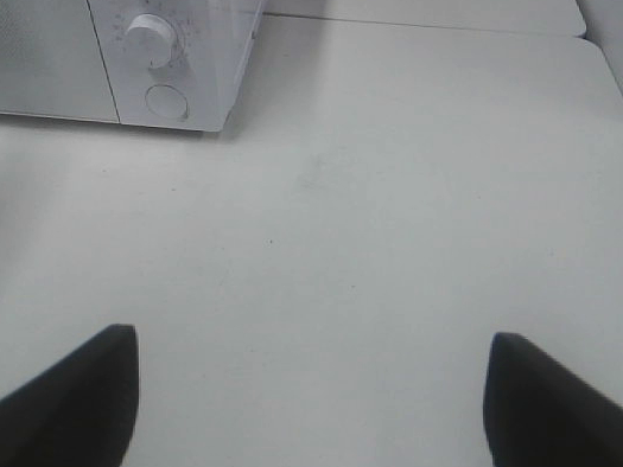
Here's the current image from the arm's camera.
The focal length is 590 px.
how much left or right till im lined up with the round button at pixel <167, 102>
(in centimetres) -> Left by 12.2cm
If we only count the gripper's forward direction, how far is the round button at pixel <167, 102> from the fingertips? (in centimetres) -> 41.4cm
